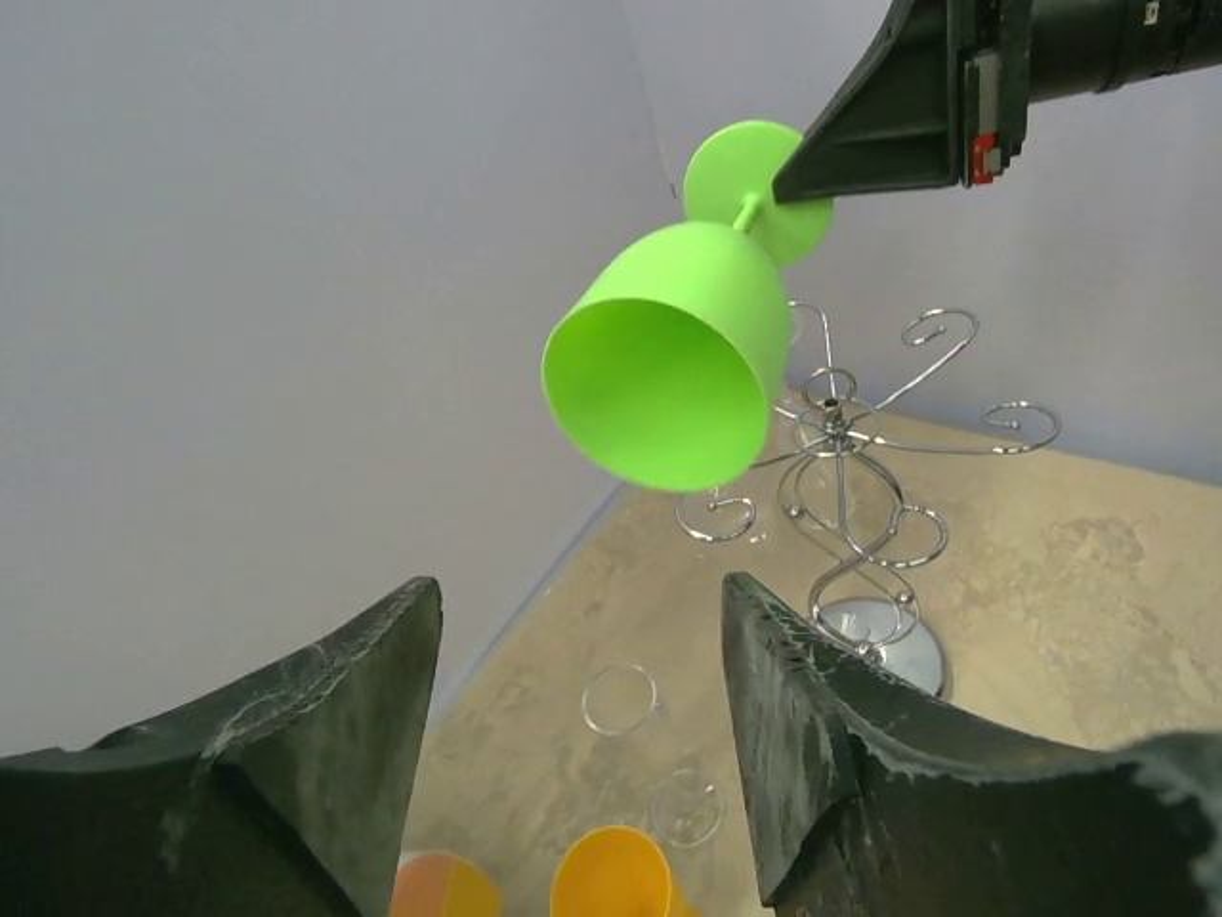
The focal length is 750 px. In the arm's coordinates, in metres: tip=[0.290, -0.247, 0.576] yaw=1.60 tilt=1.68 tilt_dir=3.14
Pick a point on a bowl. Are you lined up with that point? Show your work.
Bowl: pixel (667, 363)
Going straight down, the gripper lands: below the image
Gap right in the image ≈ 0.014 m
Gap up in the image ≈ 0.144 m
Image right, in the arm's axes = (cos(yaw), sin(yaw)) = (cos(1.60), sin(1.60)) = (-0.029, 1.000)
Image up, in the arm's axes = (-sin(yaw), cos(yaw)) = (-1.000, -0.029)
Move = gap right × image right + gap up × image up = 0.014 × (-0.029, 1.000) + 0.144 × (-1.000, -0.029) = (-0.144, 0.010) m
Goal = tip + move = (0.290, -0.247) + (-0.144, 0.010) = (0.146, -0.237) m
Distance to move = √((-0.144)² + 0.010²) = 0.144 m
Lined up (within 0.02 m)? 0.144 ≥ 0.02, so no
